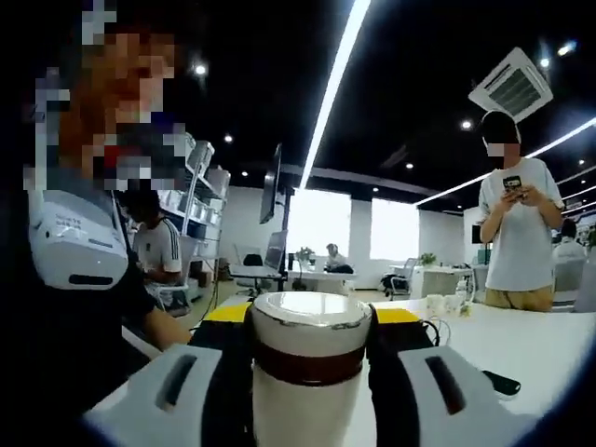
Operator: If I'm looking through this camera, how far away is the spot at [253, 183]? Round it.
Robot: approx. 4.68 meters
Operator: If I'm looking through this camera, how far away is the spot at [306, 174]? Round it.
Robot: approx. 3.86 meters
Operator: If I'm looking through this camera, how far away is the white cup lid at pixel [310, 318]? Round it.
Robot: approx. 0.07 meters
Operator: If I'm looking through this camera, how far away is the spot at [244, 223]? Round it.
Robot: approx. 4.32 meters
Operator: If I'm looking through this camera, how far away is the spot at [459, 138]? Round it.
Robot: approx. 2.32 meters
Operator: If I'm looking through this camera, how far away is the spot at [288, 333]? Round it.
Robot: approx. 0.07 meters
